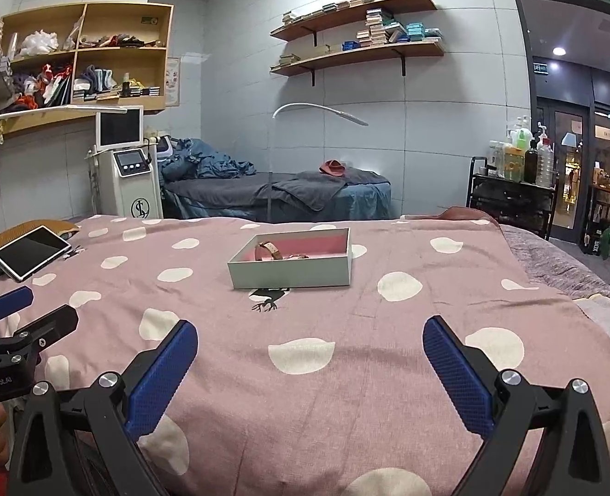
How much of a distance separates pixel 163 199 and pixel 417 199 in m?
1.849

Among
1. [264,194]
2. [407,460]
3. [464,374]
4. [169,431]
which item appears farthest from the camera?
[264,194]

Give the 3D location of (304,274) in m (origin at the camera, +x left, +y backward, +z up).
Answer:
(0.000, -0.440, -0.041)

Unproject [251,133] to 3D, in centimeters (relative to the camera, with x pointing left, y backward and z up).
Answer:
(47.4, -232.5, 100.2)

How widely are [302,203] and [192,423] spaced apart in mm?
1043

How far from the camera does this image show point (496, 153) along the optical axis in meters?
0.864

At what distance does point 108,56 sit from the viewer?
1.267 metres

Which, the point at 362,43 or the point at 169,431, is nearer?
the point at 169,431

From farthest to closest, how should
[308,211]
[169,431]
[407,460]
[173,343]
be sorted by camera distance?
[308,211]
[169,431]
[407,460]
[173,343]

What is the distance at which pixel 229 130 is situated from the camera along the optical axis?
254.1 centimetres

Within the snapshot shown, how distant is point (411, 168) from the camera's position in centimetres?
150.5

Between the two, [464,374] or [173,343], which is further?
[173,343]

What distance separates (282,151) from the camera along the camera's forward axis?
2139mm

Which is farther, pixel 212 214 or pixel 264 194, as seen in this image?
pixel 212 214

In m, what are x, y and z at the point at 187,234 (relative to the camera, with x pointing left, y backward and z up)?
(0.323, -0.729, 0.034)

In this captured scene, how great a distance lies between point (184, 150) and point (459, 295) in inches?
87.96

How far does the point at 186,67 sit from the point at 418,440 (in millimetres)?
3491

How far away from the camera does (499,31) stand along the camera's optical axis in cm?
86.9

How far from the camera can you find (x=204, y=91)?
2.672 m

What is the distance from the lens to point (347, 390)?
22.7 centimetres

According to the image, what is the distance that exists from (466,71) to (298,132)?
127.3 centimetres

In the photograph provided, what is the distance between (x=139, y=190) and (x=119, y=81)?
910 mm

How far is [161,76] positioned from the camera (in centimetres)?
160.6
